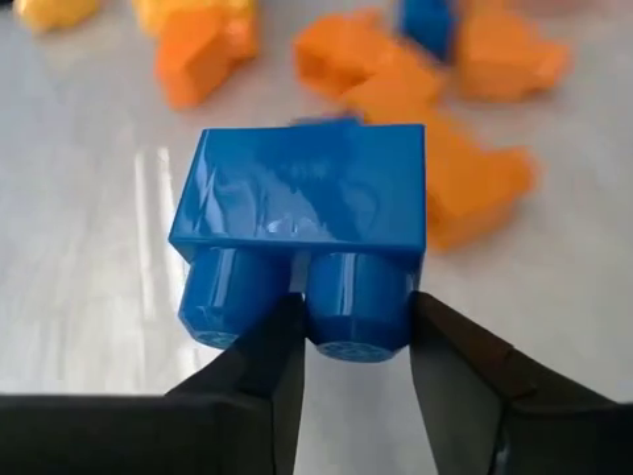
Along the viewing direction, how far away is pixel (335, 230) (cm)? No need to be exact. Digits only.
10

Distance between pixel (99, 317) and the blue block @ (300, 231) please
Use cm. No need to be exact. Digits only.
14

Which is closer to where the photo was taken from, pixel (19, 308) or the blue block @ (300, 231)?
blue block @ (300, 231)

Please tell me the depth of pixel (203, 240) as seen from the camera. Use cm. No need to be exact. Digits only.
10

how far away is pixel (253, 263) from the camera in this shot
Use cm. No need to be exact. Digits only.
10

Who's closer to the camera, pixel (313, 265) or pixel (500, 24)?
pixel (313, 265)

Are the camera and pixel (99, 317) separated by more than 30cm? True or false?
false

